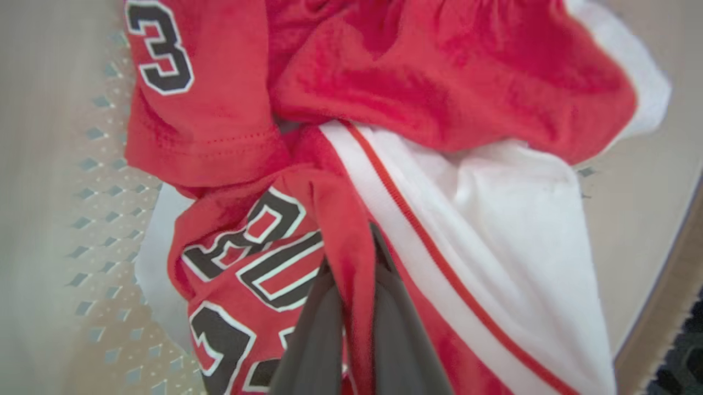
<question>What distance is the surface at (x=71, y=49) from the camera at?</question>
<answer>83 millimetres</answer>
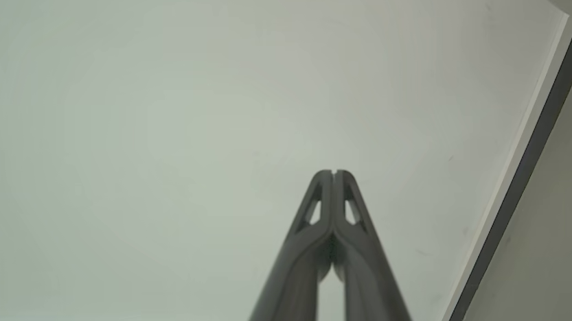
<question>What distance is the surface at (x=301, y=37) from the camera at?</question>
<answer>576 millimetres</answer>
